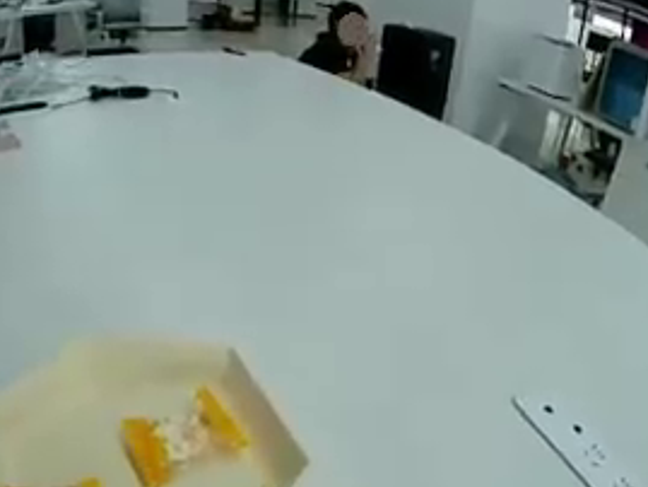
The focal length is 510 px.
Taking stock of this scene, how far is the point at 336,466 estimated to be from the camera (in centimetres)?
32.8

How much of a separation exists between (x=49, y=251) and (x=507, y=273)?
0.540 m

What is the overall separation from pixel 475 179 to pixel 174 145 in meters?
0.534

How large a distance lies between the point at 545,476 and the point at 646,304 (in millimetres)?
414

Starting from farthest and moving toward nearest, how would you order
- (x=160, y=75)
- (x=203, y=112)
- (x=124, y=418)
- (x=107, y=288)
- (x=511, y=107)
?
(x=511, y=107) → (x=160, y=75) → (x=203, y=112) → (x=107, y=288) → (x=124, y=418)

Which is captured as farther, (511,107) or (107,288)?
(511,107)

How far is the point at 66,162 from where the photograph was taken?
70.5 cm

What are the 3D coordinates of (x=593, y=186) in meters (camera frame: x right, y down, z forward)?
(1.856, -0.421, 3.116)

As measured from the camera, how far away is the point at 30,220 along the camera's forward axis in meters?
0.541

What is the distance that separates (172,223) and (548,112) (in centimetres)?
323.5

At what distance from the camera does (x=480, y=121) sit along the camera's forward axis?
2.898 metres

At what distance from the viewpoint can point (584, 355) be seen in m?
0.495

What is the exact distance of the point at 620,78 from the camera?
2.007m

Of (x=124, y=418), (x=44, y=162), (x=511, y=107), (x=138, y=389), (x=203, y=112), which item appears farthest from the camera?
(x=511, y=107)

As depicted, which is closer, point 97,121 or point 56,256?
point 56,256

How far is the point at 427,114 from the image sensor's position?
9.126 feet

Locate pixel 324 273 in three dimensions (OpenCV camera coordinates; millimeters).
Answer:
(0, 32, 541)

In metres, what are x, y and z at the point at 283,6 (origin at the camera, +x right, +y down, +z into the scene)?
(-0.403, -3.169, 6.277)

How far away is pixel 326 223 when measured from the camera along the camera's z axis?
64.5 centimetres

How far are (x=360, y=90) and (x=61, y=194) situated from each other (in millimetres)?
1019

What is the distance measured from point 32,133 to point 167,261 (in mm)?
519

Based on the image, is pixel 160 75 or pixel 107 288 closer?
pixel 107 288

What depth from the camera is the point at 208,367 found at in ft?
1.186
